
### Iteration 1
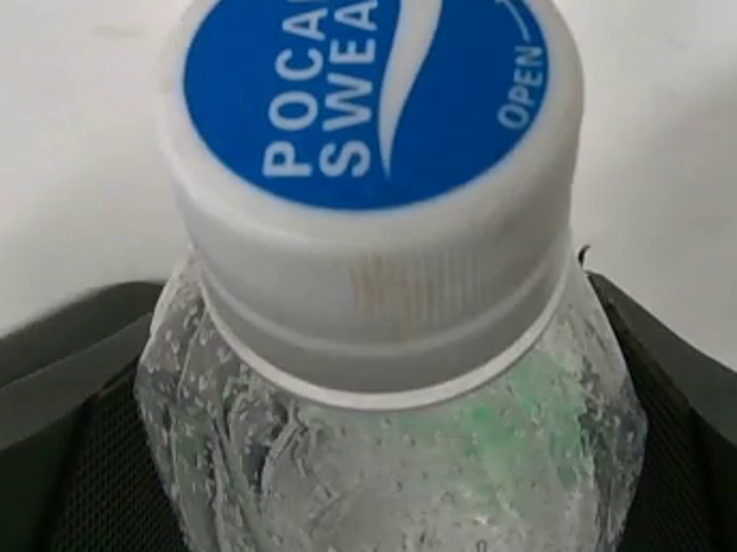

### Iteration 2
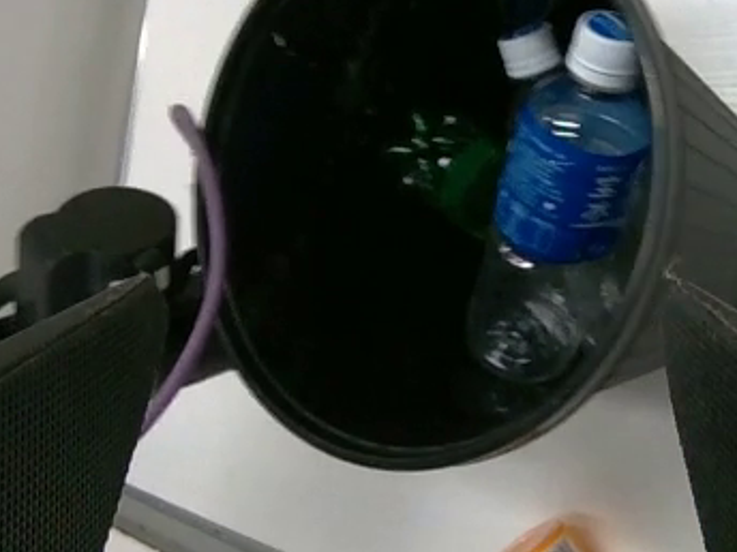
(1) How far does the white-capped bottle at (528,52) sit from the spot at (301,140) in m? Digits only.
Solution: 0.128
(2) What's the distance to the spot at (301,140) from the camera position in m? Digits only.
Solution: 0.441
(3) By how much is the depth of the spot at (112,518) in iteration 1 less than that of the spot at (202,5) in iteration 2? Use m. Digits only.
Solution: 0.740
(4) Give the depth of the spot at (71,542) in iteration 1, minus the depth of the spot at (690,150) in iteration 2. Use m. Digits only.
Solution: -0.213
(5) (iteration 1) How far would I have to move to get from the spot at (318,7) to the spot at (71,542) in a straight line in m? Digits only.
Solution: 0.061
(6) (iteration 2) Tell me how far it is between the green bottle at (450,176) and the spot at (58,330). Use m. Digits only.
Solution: 0.356
